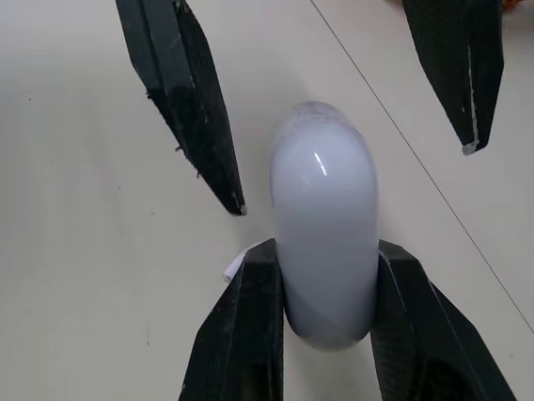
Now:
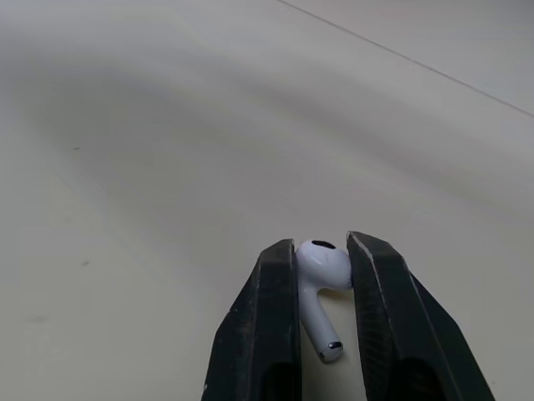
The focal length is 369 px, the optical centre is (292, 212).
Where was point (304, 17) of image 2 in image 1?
[330, 78]
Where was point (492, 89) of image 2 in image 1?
[419, 178]
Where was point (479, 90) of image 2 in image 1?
[409, 176]
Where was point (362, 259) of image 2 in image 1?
on the gripper
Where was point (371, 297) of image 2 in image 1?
on the gripper
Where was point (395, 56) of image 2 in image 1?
[372, 131]
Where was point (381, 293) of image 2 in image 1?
on the gripper
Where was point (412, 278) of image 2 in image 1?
on the gripper
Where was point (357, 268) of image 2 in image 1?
on the gripper
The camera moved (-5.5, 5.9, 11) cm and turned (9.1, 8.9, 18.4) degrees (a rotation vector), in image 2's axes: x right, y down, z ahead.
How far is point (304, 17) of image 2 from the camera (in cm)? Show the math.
In image 1: (330, 78)
Lens distortion: small
Corrected for the turn = (330, 78) rotated by (-9.1, -8.9, -18.4) degrees = (240, 144)
Shift in y = 144 − 17 = 127 px
Pixels from centre = 144 − 212 = -68 px
Depth = (focal length × move down − pixels from centre × move ahead) / shift = (369 × 5.9 − (-68) × 11) / 127 = (2177.1 − (-748)) / 127 = 2925.1 / 127 = 23.0 cm
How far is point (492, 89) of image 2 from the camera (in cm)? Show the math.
In image 1: (419, 178)
Lens distortion: small
Corrected for the turn = (419, 178) rotated by (-9.1, -8.9, -18.4) degrees = (351, 208)
Shift in x = 351 − 492 = -141 px
Pixels from centre = 351 − 292 = 59 px
Depth = (focal length × move right − pixels from centre × move ahead) / shift = (369 × (-5.5) − 59 × 11) / (-141) = (-2029.5 − 649) / (-141) = -2678.5 / (-141) = 19.0 cm
